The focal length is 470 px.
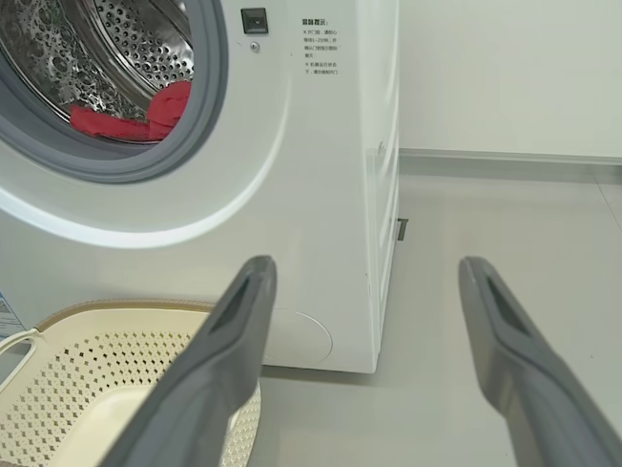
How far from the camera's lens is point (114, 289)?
578mm

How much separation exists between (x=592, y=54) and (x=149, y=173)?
31.27 inches

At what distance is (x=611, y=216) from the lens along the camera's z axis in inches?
33.95

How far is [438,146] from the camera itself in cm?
99.3

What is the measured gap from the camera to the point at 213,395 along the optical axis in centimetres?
7.2

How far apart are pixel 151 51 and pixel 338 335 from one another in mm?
522

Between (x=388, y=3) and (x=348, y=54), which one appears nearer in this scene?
(x=348, y=54)

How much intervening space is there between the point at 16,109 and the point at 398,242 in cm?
59.9

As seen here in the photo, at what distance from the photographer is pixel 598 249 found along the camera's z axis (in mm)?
785

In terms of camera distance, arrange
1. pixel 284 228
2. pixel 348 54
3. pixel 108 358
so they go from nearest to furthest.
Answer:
pixel 348 54, pixel 284 228, pixel 108 358

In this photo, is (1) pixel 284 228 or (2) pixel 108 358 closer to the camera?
(1) pixel 284 228

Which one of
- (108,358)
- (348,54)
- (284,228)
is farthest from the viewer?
(108,358)

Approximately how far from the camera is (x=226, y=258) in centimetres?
51.3

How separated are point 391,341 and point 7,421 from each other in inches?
17.86

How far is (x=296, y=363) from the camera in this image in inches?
23.26

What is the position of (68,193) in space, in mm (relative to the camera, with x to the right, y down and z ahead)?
(-265, -44, 531)

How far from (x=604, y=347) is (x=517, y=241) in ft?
0.846

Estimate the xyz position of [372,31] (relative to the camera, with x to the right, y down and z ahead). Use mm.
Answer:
(52, -173, 394)

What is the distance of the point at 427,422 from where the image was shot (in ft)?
1.788

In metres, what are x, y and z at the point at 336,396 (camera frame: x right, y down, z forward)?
(0.032, 0.204, 0.587)

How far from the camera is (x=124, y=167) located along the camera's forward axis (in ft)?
1.606

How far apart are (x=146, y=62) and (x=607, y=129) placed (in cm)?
85.7
